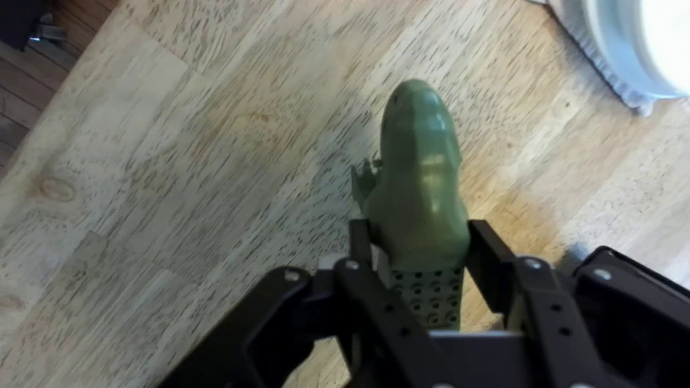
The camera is 209 millimetres above the table.
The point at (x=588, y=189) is 0 millimetres above the table.
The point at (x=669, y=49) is 32 millimetres above the table.
